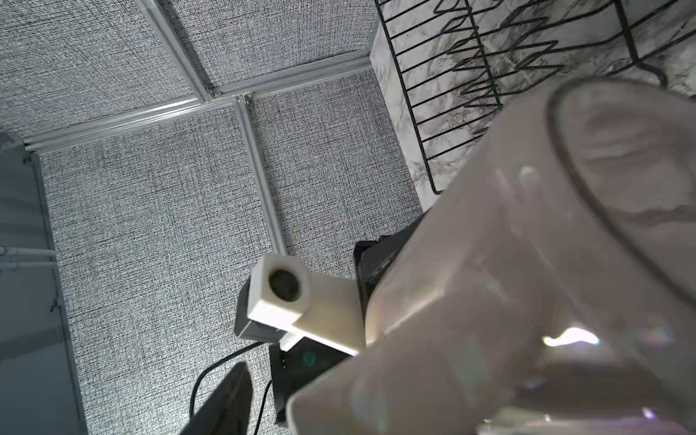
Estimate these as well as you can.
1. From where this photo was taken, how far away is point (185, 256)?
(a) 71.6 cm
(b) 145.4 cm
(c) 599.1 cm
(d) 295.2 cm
a
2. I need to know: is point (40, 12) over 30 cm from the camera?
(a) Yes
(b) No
a
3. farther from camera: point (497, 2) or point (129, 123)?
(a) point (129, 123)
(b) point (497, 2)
a
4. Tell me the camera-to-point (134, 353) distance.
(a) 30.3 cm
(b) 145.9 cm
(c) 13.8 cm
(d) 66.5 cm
d
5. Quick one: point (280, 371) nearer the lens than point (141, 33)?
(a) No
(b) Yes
b
